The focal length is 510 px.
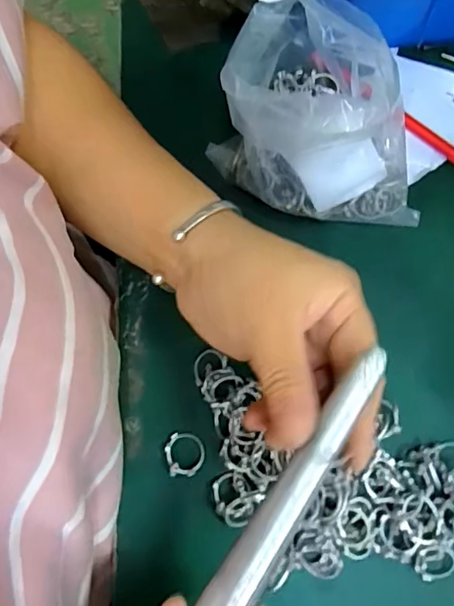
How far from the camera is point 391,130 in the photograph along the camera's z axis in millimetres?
267

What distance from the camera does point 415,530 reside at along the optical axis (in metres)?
0.284

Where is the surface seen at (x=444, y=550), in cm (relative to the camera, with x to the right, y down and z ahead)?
(11.4, 12.3, 28.2)

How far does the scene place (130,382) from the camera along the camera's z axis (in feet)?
1.050

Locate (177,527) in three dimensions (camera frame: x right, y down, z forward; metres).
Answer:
(-0.026, 0.119, 0.307)

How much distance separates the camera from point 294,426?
20.7cm

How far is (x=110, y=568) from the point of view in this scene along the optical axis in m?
0.329

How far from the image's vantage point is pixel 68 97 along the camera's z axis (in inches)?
10.22

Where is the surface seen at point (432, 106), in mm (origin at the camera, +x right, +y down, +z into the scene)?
(143, -140, 328)

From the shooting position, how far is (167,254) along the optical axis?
24.7cm

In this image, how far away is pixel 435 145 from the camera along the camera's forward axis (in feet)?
1.036

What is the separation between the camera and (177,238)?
9.41 inches

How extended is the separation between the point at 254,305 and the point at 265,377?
30 millimetres
